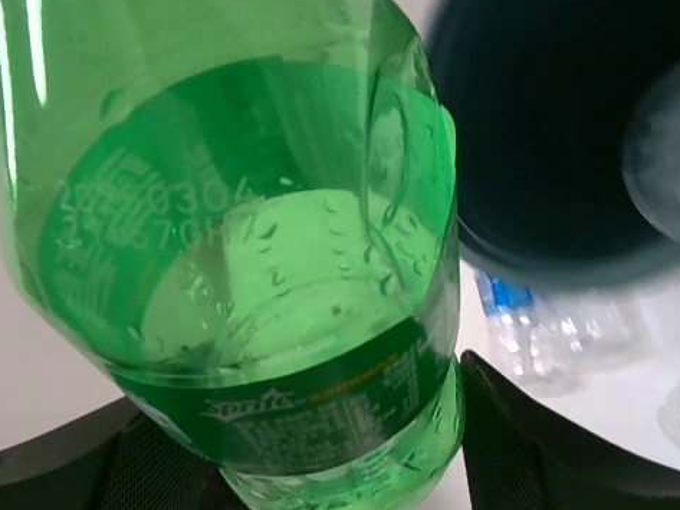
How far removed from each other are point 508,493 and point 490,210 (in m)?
0.29

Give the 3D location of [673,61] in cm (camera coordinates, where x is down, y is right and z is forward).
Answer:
(-16.4, 28.1, 46.9)

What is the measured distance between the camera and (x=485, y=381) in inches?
4.51

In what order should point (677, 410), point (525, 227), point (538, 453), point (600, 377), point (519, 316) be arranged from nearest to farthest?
point (538, 453)
point (525, 227)
point (677, 410)
point (600, 377)
point (519, 316)

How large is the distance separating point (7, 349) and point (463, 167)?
2.685 ft

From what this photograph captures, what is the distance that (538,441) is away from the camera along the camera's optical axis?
0.08 meters

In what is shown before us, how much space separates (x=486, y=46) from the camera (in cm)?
39.1

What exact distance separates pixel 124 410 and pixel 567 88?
43.5 centimetres

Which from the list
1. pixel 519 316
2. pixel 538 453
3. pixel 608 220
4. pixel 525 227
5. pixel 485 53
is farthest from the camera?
pixel 519 316

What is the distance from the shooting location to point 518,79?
1.355ft

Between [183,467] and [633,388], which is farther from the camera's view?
[633,388]

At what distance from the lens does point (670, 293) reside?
470 mm

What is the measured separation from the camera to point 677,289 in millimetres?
465

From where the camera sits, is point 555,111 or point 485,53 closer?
point 485,53

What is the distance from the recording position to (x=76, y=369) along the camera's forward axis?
3.084 ft

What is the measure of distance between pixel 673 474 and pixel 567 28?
0.41m

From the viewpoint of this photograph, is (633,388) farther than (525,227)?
Yes

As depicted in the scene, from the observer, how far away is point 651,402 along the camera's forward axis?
0.48m

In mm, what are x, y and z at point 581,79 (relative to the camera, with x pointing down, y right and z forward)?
(-139, 192, 447)

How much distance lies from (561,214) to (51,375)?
842mm

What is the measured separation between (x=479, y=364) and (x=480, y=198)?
0.851ft

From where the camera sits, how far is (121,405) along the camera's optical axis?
0.10 meters

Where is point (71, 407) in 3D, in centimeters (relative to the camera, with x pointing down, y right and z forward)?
(24.8, -43.6, 91.2)
